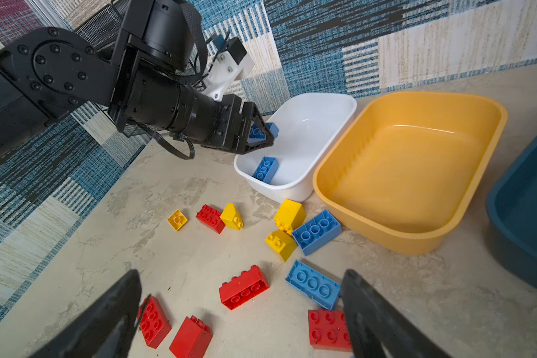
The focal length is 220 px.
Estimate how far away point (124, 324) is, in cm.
8.2
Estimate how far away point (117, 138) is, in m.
0.851
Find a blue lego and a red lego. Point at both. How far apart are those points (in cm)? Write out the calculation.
Blue lego: pixel (312, 283), depth ≈ 28.5 cm
Red lego: pixel (244, 287), depth ≈ 29.6 cm
Difference across the image ≈ 9.0 cm
Depth difference = 29.6 - 28.5 = 1.1 cm
Total distance = sqrt(difference across the image^2 + depth difference^2) = sqrt(9.0^2 + 1.1^2) = 9.1 cm
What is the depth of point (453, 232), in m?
0.263
